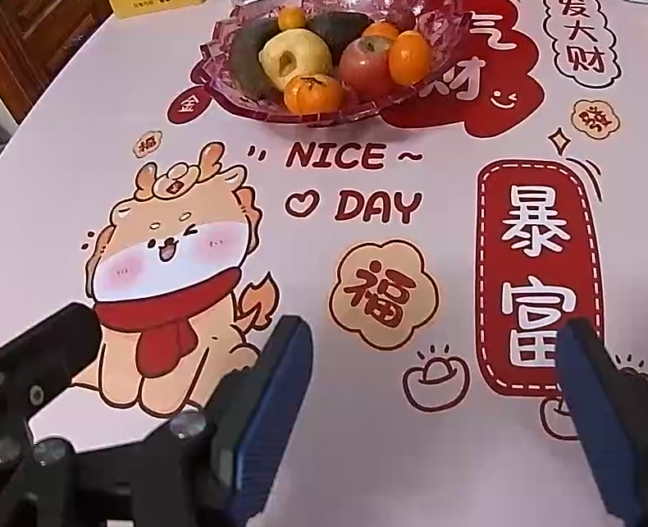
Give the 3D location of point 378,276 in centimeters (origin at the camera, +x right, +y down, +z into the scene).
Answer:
(4.1, 1.0, 37.8)

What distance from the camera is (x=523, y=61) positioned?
472mm

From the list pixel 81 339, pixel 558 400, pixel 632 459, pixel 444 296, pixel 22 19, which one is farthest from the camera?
pixel 22 19

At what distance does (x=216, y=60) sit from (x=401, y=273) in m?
0.28

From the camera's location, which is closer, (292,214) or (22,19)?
(292,214)

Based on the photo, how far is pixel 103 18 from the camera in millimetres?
1572

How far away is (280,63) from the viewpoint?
46.2 centimetres

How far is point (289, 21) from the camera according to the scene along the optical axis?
478 millimetres

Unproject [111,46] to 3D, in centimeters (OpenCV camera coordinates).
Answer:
(-34.5, -31.3, 67.4)

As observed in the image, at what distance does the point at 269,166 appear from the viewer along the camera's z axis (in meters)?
0.46

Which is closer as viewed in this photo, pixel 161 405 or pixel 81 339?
pixel 81 339

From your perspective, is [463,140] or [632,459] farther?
[463,140]

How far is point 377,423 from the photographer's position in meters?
0.32

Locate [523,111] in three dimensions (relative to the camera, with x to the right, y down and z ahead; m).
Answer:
(0.188, -0.144, 0.433)

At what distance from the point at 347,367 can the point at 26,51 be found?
1.49 metres

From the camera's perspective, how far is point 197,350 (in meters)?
0.38

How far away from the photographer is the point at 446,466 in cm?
29.5

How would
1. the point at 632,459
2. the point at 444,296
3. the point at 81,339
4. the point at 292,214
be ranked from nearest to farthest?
the point at 632,459 → the point at 81,339 → the point at 444,296 → the point at 292,214

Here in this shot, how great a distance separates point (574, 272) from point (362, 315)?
161mm

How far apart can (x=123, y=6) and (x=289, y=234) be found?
1.880 ft

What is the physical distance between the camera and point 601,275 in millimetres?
333

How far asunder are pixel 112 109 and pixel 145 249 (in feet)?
0.81

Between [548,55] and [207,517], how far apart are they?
0.54 metres
